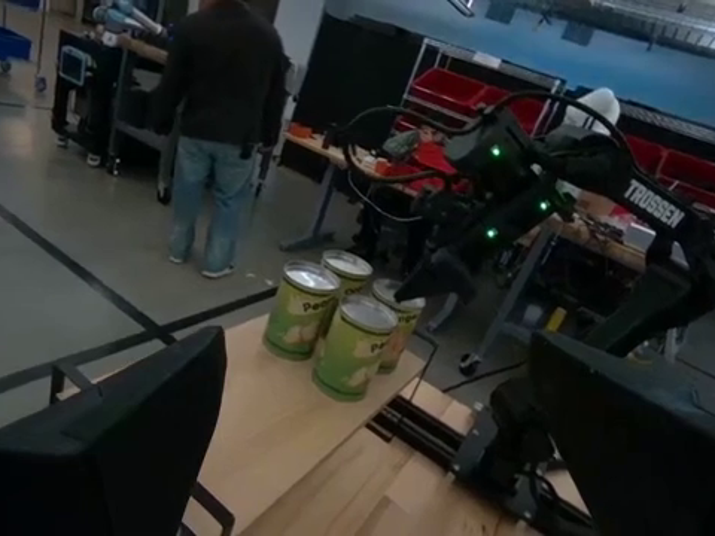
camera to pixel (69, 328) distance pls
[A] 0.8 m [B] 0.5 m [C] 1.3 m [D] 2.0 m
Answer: [D] 2.0 m
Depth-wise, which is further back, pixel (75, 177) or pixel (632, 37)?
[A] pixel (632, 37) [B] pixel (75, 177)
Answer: [A] pixel (632, 37)
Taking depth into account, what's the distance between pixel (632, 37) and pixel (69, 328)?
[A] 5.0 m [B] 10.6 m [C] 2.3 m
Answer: [A] 5.0 m
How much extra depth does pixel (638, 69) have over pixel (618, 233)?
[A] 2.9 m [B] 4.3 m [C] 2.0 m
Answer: [C] 2.0 m
